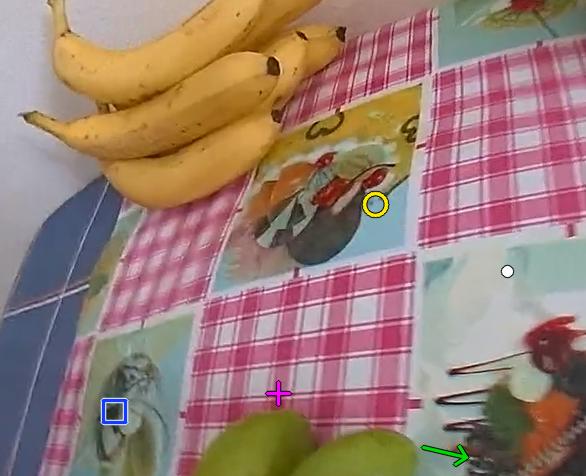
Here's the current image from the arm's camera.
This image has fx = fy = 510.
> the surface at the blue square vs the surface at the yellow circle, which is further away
The surface at the blue square
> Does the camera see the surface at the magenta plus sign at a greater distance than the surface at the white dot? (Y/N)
Y
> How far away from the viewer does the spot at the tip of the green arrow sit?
Roughly 144 mm
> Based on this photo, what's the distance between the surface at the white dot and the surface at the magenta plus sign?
Roughly 107 mm
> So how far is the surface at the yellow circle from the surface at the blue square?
Roughly 196 mm
